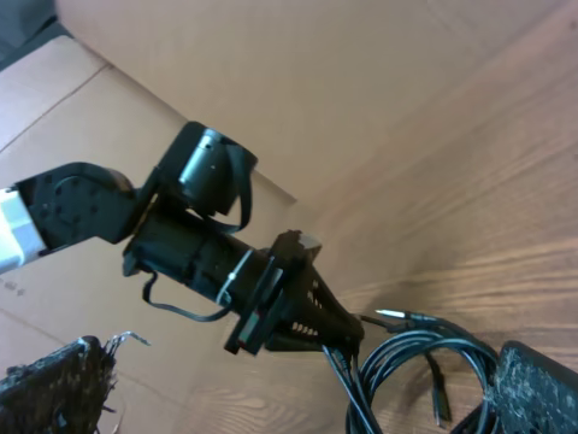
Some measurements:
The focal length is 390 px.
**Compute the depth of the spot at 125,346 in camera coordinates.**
Approx. 0.920 m.

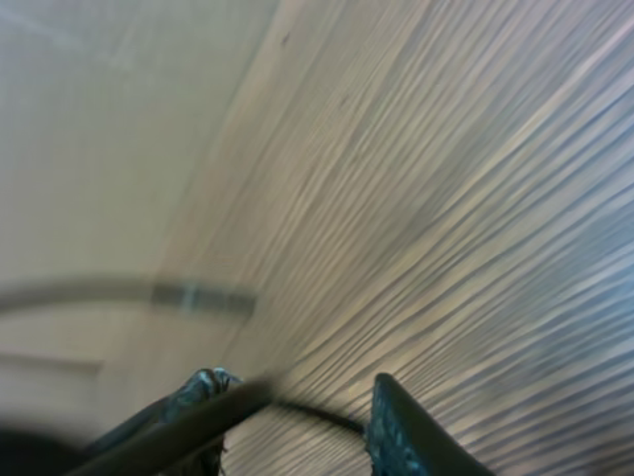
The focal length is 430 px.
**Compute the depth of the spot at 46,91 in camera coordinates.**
Approx. 0.484 m.

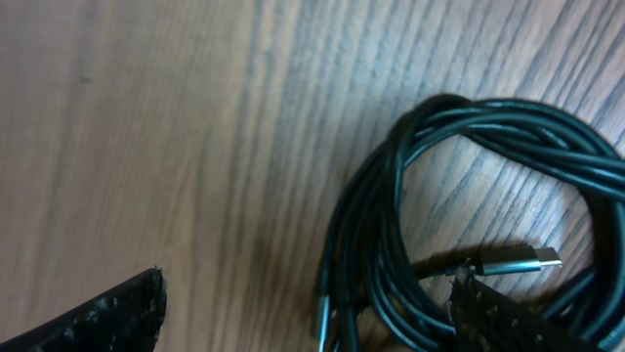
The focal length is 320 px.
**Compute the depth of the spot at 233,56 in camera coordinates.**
Approx. 0.158 m.

